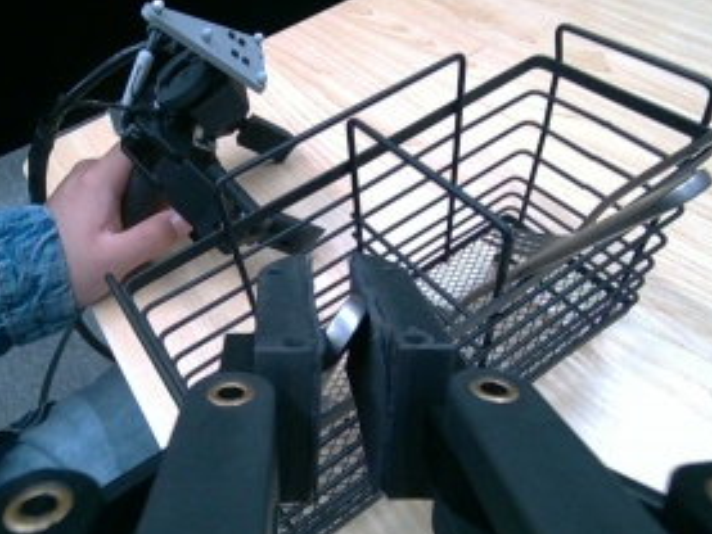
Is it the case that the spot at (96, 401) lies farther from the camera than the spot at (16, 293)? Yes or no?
yes
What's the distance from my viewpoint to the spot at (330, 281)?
around 34.3 cm
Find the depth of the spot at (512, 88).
around 44.4 cm
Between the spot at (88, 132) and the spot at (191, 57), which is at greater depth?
the spot at (88, 132)
